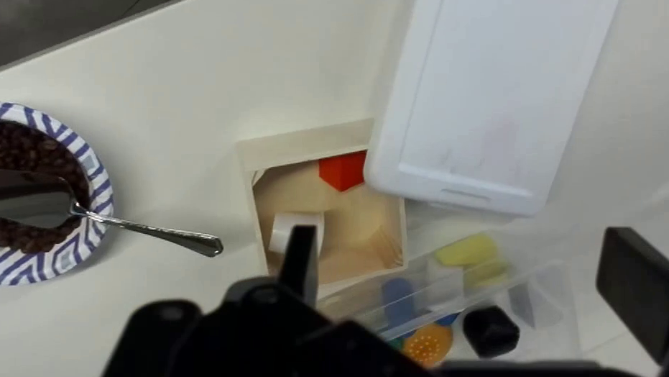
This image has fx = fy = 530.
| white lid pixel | (504, 68) |
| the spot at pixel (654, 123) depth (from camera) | 22.5 inches |
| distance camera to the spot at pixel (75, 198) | 17.0 inches |
